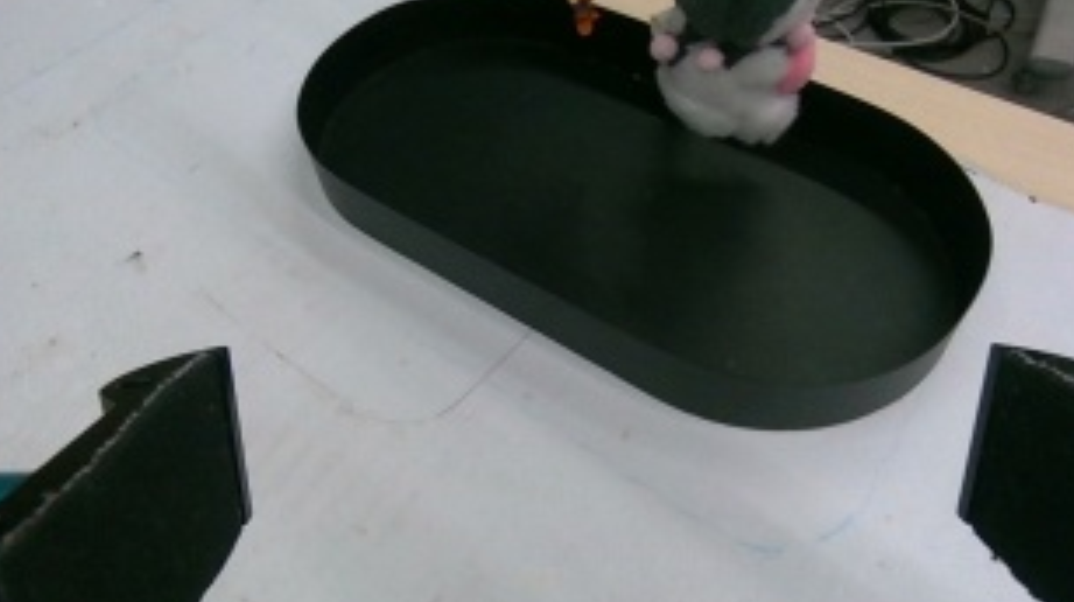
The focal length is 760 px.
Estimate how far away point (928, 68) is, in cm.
135.4
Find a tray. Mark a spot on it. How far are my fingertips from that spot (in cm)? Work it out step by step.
Where the fingertips would meet: pixel (580, 404), depth ≈ 11.2 cm
Tray: pixel (516, 302), depth ≈ 28.3 cm
Ahead = object depth - fingertip depth = 28.3 - 11.2 = 17.1 cm
Right of the fingertips ≈ -1.0 cm
Down from the fingertips ≈ -2.5 cm
Total distance = sqrt(ahead^2 + right^2 + down^2) = sqrt(17.1^2 + (-1.0)^2 + (-2.5)^2) = 17.3 cm
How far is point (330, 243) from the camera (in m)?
0.327
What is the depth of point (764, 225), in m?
0.308
